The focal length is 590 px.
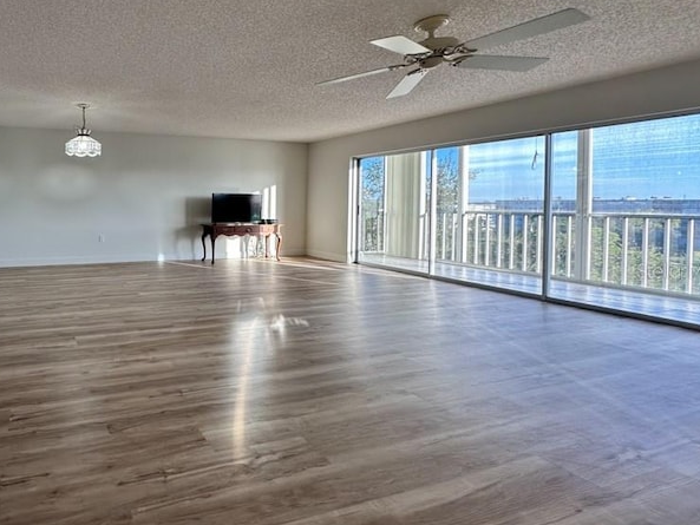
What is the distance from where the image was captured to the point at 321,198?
10921mm

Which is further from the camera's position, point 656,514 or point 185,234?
point 185,234

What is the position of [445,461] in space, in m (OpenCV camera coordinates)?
(0.39, 0.81, 2.38)

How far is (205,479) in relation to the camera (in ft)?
7.20

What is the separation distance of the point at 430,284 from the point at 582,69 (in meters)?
3.33

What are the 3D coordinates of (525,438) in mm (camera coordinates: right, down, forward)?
(790, 790, 2621)

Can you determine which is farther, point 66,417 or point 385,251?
point 385,251

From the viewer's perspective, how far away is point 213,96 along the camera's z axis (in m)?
6.38

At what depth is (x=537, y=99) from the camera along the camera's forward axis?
6295 mm

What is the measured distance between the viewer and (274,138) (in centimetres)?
1043

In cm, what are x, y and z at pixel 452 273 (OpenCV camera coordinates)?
(150, 16, 856)

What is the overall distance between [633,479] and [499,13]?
2.79 metres

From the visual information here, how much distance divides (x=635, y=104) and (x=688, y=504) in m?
4.20

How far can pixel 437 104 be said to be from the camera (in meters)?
6.93

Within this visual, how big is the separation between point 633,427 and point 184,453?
205 cm

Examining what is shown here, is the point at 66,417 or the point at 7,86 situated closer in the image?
the point at 66,417

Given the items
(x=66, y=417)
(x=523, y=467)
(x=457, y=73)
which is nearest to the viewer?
(x=523, y=467)

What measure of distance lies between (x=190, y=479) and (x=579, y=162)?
618 centimetres

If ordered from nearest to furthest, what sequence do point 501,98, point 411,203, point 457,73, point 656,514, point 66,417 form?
point 656,514, point 66,417, point 457,73, point 501,98, point 411,203

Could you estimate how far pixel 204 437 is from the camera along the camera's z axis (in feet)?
8.52

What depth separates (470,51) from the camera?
3.63 m

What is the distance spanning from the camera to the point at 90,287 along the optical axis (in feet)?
23.2

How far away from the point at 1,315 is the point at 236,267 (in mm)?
4305
